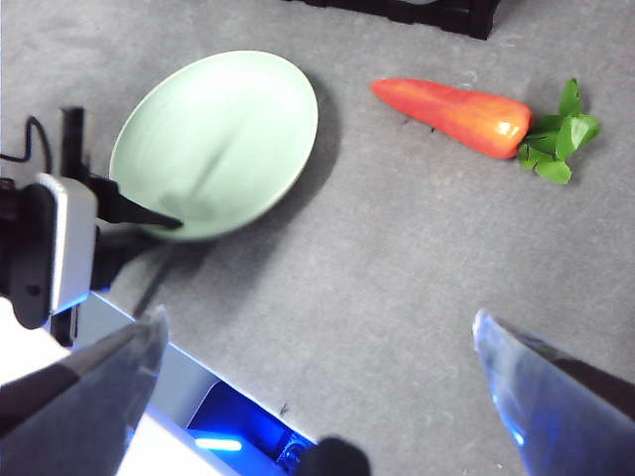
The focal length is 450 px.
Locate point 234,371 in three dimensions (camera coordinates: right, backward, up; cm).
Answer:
(-7.0, -34.4, -10.4)

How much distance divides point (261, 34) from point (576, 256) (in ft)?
1.18

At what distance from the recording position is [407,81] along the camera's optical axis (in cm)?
36.8

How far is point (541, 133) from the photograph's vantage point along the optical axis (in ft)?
1.03

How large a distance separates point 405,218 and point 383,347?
0.329 feet

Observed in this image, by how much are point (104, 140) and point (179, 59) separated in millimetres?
116

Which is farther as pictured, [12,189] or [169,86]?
[169,86]

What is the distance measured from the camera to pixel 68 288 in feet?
0.83

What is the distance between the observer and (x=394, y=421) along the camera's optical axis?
0.989ft

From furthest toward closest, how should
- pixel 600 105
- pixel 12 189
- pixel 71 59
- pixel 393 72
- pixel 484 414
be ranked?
1. pixel 71 59
2. pixel 393 72
3. pixel 600 105
4. pixel 484 414
5. pixel 12 189

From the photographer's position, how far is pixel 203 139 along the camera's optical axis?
0.43m

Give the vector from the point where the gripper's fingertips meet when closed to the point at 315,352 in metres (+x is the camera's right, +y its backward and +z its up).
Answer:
(-0.008, -0.198, -0.060)

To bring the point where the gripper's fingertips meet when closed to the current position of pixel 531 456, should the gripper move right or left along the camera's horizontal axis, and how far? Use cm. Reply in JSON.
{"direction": "right", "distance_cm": 4.8}

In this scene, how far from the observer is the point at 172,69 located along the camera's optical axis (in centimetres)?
47.7

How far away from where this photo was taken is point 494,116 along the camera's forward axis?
1.046 feet

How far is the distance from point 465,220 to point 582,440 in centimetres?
25.8

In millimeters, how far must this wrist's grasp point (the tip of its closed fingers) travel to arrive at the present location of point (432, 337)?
200

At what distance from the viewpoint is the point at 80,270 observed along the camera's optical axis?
0.26 metres

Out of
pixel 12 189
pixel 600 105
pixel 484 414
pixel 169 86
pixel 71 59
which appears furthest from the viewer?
pixel 71 59

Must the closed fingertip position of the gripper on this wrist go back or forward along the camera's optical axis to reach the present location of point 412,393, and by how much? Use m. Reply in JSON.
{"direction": "forward", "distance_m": 0.171}

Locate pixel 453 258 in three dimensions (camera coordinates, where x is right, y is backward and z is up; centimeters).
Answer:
(9.4, -32.8, -1.6)

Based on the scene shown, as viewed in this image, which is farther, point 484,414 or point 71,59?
point 71,59

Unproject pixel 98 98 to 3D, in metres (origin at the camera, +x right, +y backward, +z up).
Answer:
(-0.248, -0.492, 0.151)

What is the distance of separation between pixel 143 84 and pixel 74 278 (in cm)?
29.6

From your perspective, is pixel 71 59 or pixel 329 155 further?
pixel 71 59

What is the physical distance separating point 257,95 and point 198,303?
205 millimetres

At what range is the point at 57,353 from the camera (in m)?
0.40
